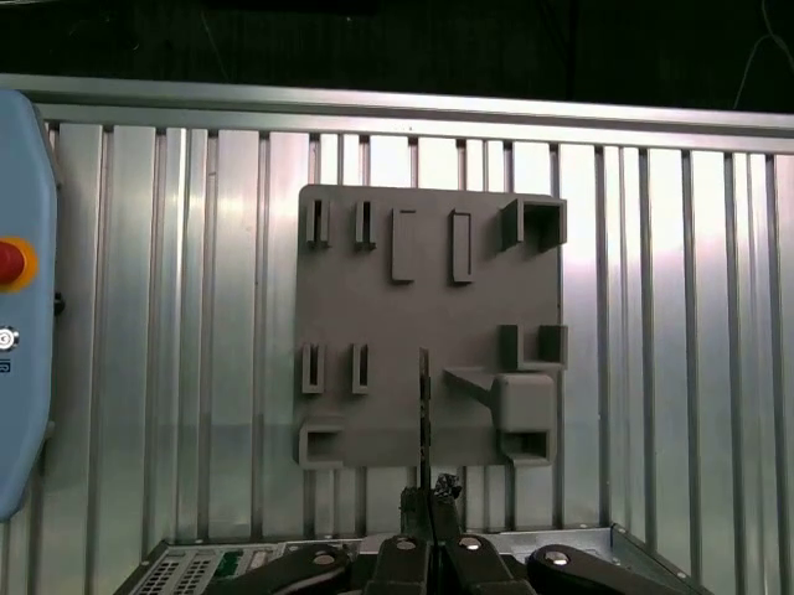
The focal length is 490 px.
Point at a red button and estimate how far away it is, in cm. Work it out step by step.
Position in the image: (13, 259)
Opposite edges: (12, 244), (12, 283)
Size in the image = 283 − 244 = 39 px
Physical size ≈ 2.5 cm
Depth = focal length × physical size ÷ size in the image = 490 × 2.5 ÷ 39 = 31.4 cm
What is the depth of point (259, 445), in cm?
37.3
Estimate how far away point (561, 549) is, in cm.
10.8
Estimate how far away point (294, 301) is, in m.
0.380
